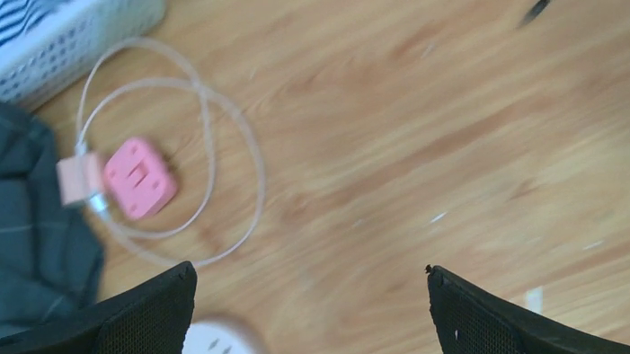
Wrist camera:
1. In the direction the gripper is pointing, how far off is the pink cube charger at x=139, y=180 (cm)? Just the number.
17.1
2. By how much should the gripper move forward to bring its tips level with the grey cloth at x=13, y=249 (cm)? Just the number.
10.1
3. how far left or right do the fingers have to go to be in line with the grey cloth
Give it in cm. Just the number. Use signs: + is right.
-25.2
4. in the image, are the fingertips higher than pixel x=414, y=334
yes
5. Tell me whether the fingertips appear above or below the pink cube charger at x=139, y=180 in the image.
below
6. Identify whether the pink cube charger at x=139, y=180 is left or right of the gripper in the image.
left
